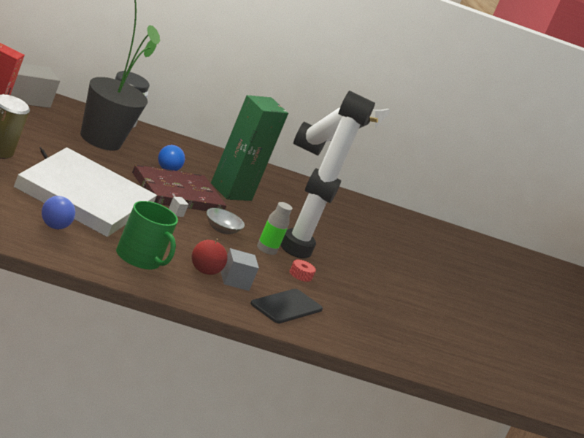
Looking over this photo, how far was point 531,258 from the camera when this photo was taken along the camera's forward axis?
189.83 inches

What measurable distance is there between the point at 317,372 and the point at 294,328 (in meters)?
0.98

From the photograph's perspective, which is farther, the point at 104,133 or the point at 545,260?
the point at 545,260

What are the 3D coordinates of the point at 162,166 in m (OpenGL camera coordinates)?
(-0.273, 0.110, -4.461)

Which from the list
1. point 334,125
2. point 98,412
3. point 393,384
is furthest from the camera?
point 98,412

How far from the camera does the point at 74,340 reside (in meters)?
4.93

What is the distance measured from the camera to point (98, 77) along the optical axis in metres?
4.48

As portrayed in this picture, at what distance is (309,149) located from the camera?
441.8cm

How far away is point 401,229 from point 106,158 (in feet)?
2.29

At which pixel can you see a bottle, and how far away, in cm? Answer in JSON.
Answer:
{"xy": [275, 229], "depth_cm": 428.1}

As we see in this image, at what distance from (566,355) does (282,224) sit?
668 millimetres

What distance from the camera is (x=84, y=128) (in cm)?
445.5

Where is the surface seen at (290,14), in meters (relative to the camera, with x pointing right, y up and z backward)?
(-0.004, 0.446, -4.616)

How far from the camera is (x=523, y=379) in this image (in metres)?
4.24

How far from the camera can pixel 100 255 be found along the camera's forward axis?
401.2 centimetres

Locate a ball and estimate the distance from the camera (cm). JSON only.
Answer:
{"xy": [171, 158], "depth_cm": 444.5}

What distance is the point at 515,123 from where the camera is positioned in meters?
4.76

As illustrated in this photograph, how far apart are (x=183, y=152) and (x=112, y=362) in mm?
713

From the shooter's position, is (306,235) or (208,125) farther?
(208,125)
